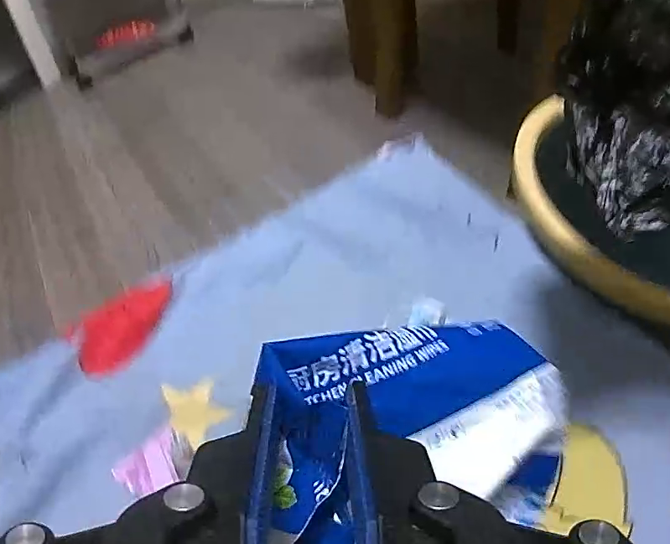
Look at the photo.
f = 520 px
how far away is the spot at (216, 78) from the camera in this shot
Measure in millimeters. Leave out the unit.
1086
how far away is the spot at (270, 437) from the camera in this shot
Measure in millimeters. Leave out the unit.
92
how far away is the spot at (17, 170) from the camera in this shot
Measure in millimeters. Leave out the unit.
980
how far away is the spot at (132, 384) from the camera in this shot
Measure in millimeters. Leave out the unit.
310
